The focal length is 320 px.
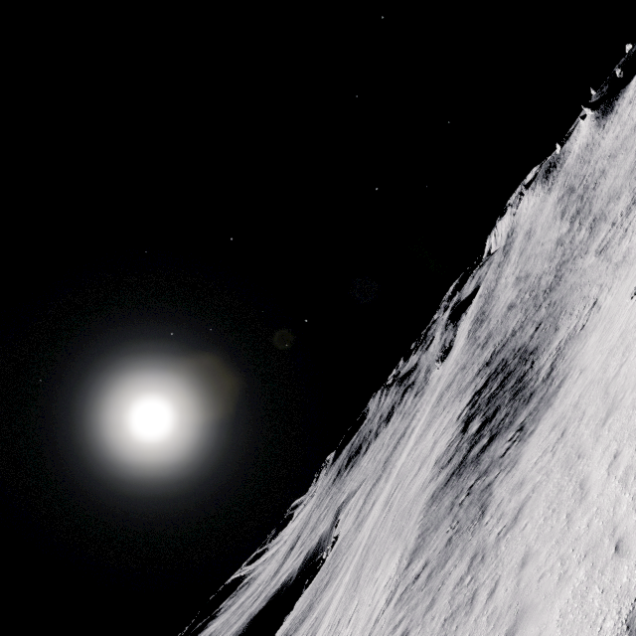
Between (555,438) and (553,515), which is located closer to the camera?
(553,515)

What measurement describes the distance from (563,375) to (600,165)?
51921mm

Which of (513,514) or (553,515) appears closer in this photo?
(553,515)

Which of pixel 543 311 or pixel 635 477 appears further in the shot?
pixel 543 311

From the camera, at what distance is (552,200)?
2945 inches

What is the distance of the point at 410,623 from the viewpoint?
10.8m

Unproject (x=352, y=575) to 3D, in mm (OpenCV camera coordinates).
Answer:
(3398, 25557, 31516)

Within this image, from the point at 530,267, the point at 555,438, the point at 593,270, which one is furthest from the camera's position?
the point at 530,267

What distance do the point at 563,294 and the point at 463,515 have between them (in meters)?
25.3

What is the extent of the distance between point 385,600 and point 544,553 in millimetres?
12694

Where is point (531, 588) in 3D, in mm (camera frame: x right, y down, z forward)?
(4137, 5256, 6172)

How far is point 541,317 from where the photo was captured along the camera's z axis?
31250 millimetres

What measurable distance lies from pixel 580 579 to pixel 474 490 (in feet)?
34.9

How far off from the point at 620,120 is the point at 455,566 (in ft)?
241

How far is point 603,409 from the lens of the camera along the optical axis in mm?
8641

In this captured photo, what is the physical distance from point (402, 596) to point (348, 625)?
1276 centimetres

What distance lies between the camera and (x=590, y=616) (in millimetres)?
4359

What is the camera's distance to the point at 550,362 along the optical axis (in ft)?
65.5

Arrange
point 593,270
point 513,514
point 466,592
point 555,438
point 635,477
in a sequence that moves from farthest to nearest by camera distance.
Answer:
point 593,270 > point 555,438 > point 513,514 > point 466,592 > point 635,477

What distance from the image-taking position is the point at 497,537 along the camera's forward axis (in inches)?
374

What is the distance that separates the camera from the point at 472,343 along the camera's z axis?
217 ft

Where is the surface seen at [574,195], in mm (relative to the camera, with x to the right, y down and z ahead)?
(44076, -21058, 54562)

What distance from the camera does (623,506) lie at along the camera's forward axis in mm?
5219
